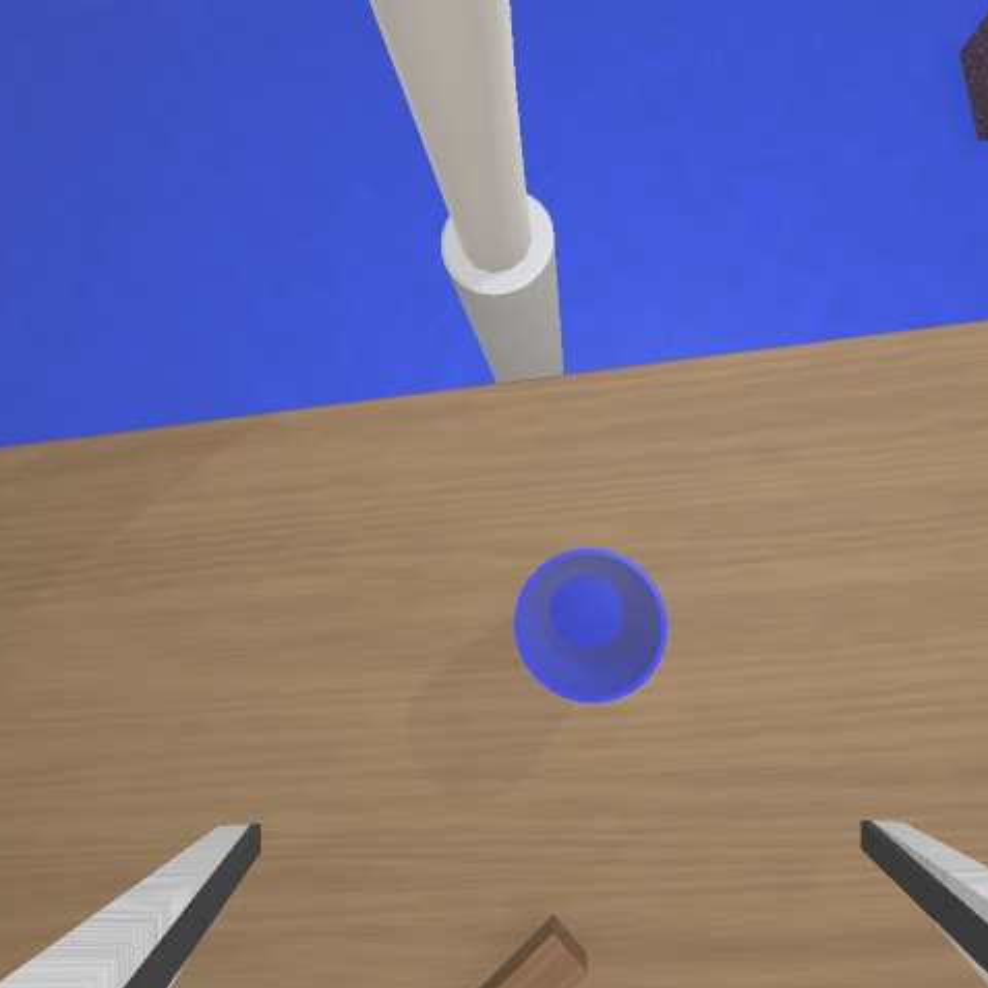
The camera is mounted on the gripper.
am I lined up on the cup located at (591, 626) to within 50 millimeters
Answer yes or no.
no
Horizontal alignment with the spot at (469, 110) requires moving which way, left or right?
left
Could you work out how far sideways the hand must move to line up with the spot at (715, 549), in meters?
0.15 meters right
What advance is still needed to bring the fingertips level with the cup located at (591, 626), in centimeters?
34 centimeters
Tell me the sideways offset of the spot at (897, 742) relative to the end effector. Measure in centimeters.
26 centimeters right
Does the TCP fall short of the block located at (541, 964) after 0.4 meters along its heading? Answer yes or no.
no
